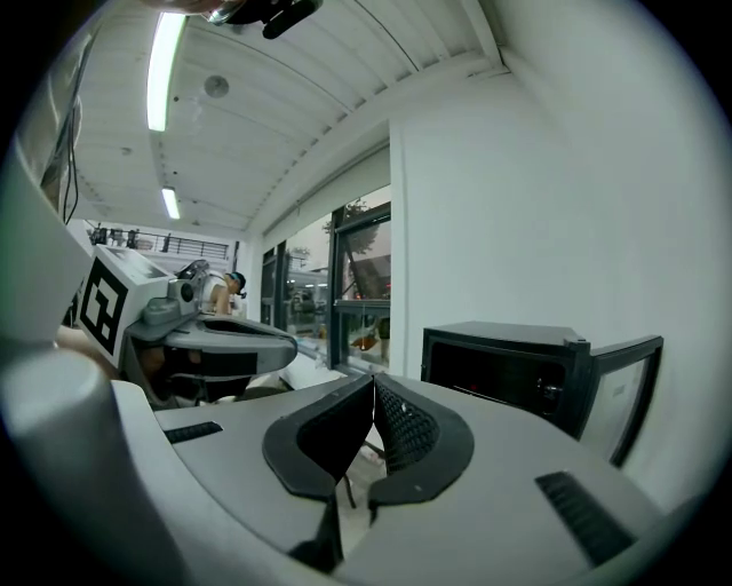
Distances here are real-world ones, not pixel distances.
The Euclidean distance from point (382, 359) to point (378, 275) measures 69 centimeters.
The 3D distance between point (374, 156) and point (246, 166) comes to 158 centimeters.
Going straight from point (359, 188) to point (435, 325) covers 126 centimeters.
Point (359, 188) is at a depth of 134 centimeters.
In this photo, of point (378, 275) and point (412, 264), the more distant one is point (378, 275).
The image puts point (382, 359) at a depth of 136 centimeters.
